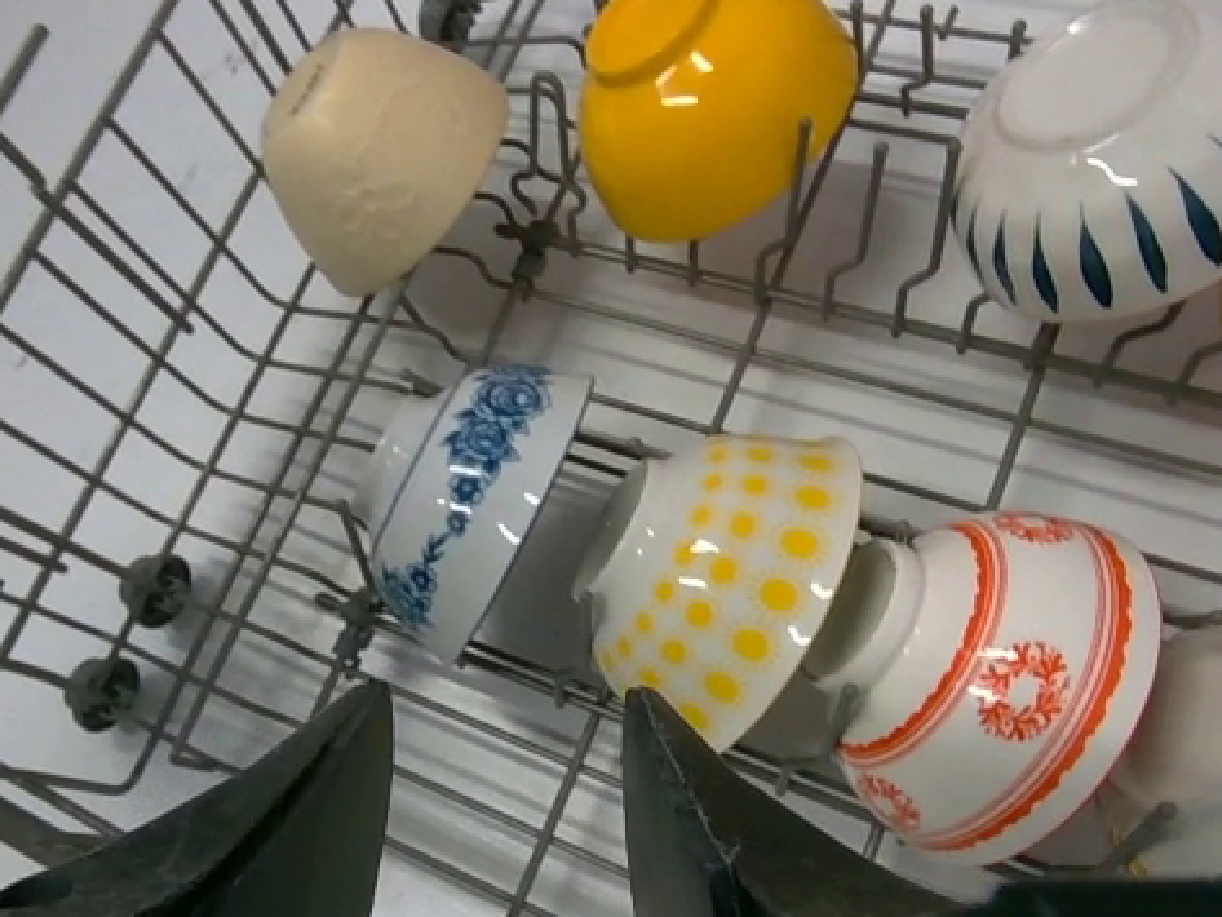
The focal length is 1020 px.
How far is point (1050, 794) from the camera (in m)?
0.265
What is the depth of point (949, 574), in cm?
28.7
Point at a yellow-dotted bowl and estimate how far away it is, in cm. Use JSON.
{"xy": [724, 592], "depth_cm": 29.4}
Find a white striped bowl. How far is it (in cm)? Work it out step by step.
Location: (1138, 138)
Edge pixels: (1067, 25), (1217, 282)
Apparent span = sqrt((1217 - 1067)^2 + (282 - 25)^2) = 298 px
Actual span ≈ 9.3 cm
Depth = focal length * actual span / apparent span = 1020 * 9.3 / 298 = 31.8 cm
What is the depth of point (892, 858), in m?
0.349
